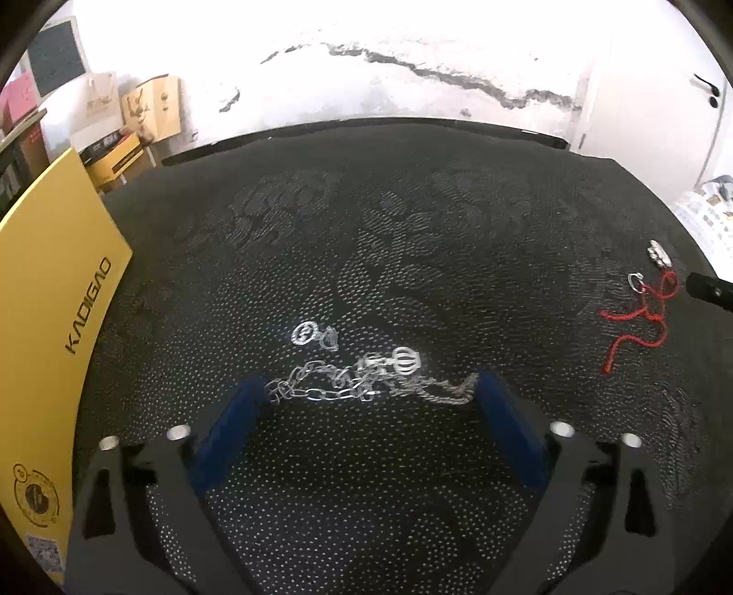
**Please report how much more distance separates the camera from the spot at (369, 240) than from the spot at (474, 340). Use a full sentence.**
Depth-wise, the spot at (369, 240) exceeds the spot at (474, 340) by 0.041 meters.

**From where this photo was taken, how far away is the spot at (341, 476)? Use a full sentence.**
Measured from the camera, the spot at (341, 476) is 0.093 meters away.

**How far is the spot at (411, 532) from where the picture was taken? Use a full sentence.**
In this image, the depth of the spot at (411, 532) is roughly 0.078 meters.

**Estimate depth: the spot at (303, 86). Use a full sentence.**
The camera sees the spot at (303, 86) at a depth of 1.055 meters.

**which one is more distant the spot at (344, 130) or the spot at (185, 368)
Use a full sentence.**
In terms of distance to the camera, between the spot at (344, 130) and the spot at (185, 368) the larger belongs to the spot at (344, 130).

